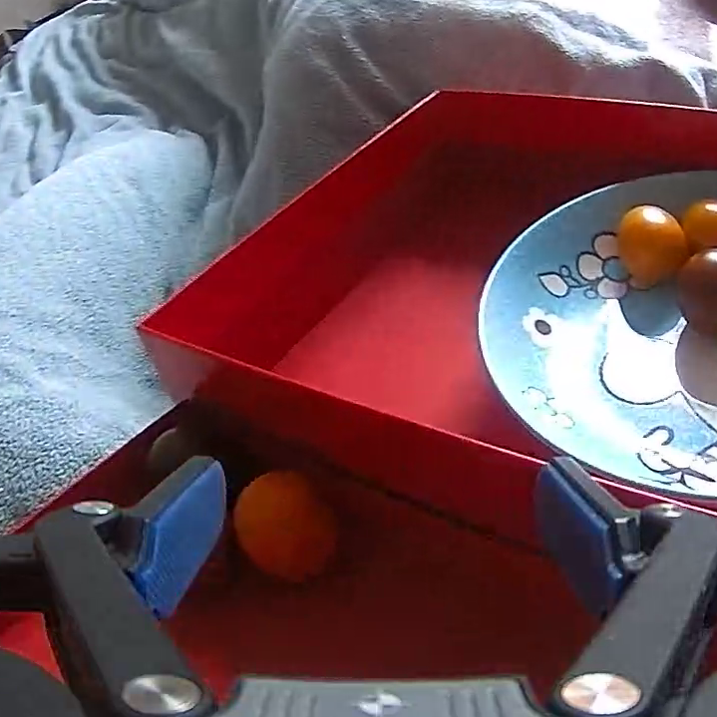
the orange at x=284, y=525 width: 0.033 m
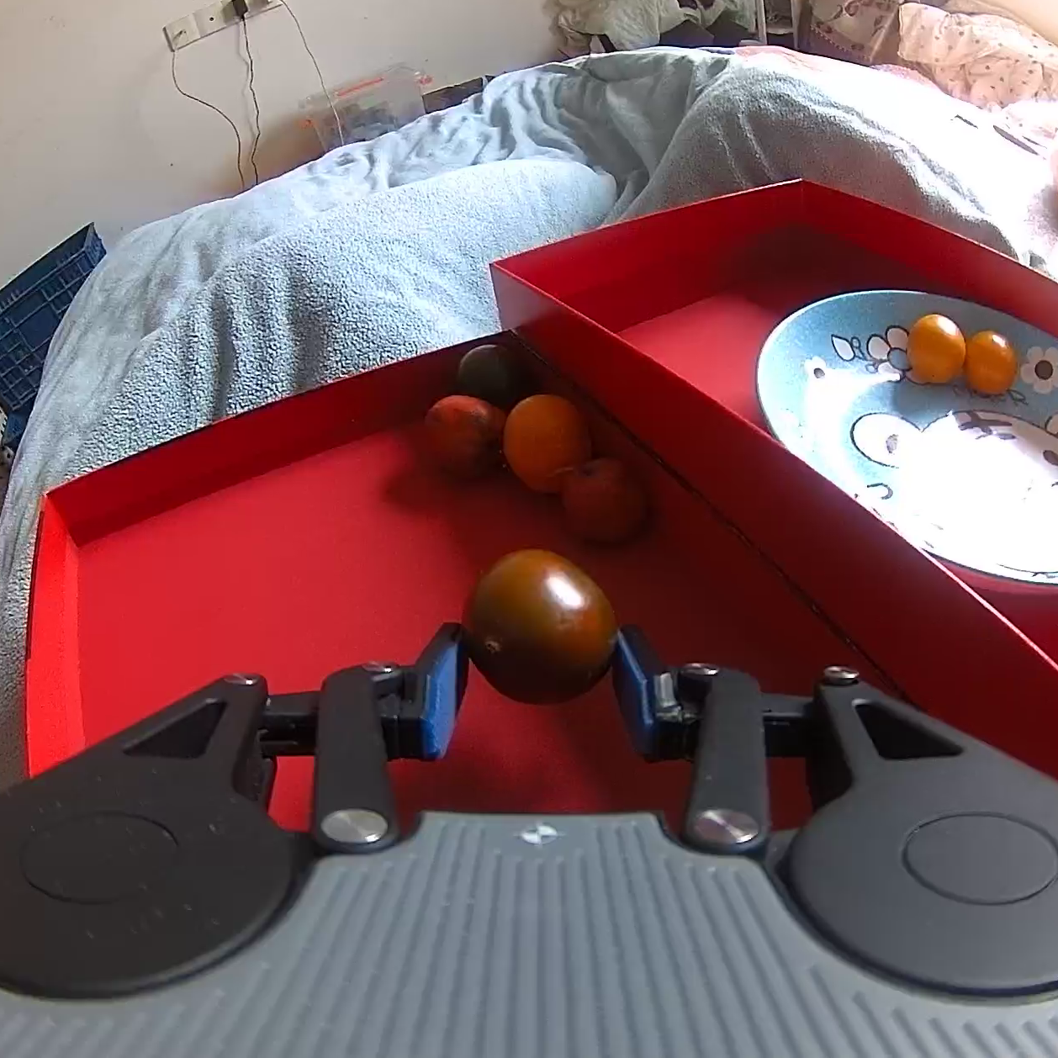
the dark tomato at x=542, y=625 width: 0.034 m
